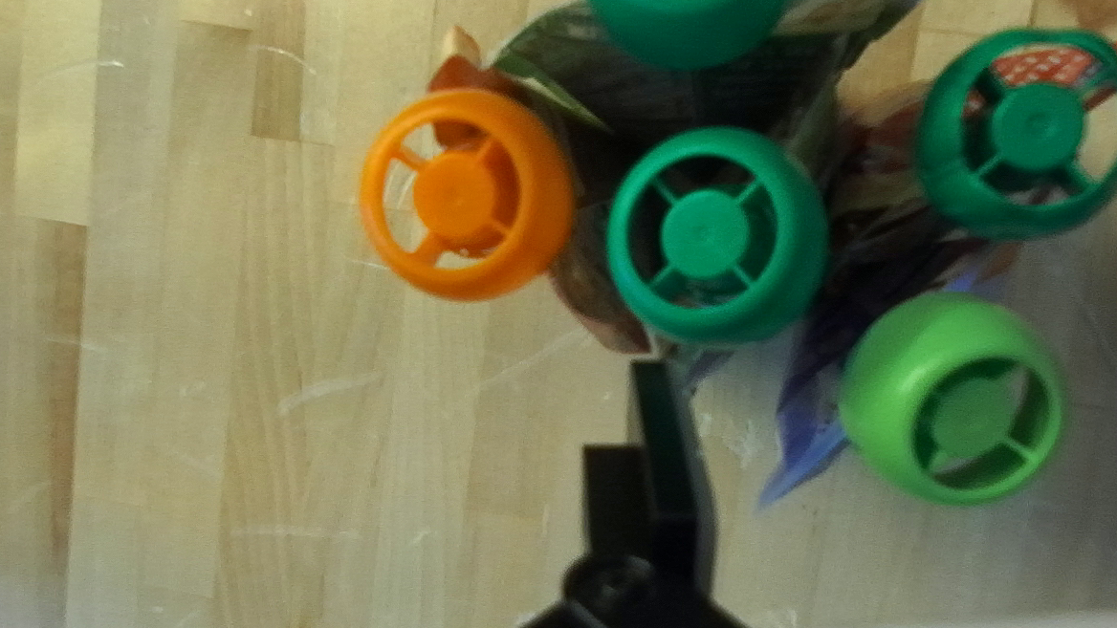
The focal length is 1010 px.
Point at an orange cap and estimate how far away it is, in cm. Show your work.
Location: (491, 192)
Opposite edges: (406, 107), (523, 283)
Size in the image = √((523 − 406)² + (283 − 107)²) = 211 px
Actual size ≈ 3.1 cm
Distance from the camera = focal length × actual size ÷ size in the image = 1010 × 3.1 ÷ 211 = 14.8 cm
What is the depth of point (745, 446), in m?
0.305
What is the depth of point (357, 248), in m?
0.320
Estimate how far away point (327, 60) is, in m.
0.313
